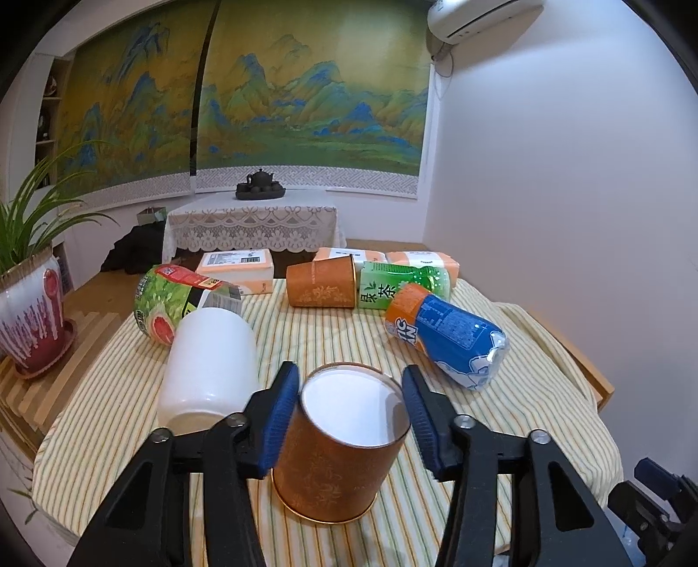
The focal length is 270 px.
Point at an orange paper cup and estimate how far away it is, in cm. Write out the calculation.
Pixel: (323, 282)
Edge pixels: (286, 284), (355, 281)
Size in the image = √((355 − 286)² + (284 − 281)²) = 69 px
Actual size ≈ 8.5 cm
Depth = focal length × actual size ÷ size in the image = 270 × 8.5 ÷ 69 = 33.3 cm
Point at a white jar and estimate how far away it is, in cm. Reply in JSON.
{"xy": [209, 380], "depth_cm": 13.7}
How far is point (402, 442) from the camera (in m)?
0.11
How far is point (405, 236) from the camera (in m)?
1.86
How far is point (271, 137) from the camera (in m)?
1.40
